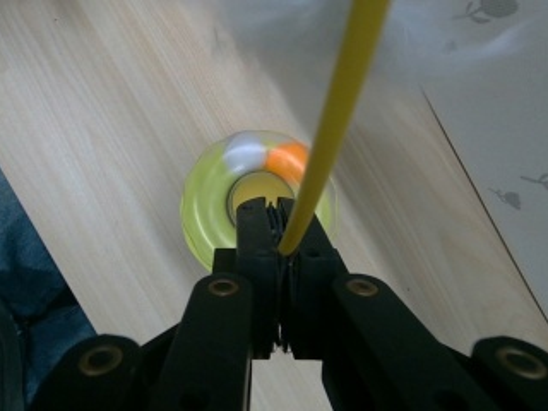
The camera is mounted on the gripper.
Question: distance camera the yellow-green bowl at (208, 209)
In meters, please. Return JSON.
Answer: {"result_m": 0.172}

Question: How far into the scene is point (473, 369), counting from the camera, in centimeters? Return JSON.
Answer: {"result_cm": 6.2}

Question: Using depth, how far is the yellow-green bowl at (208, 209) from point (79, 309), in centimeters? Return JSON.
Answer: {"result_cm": 26.7}

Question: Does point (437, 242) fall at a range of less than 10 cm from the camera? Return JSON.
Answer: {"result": false}

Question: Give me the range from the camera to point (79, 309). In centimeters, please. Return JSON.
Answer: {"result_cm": 35.6}

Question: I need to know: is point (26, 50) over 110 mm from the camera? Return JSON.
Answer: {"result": true}

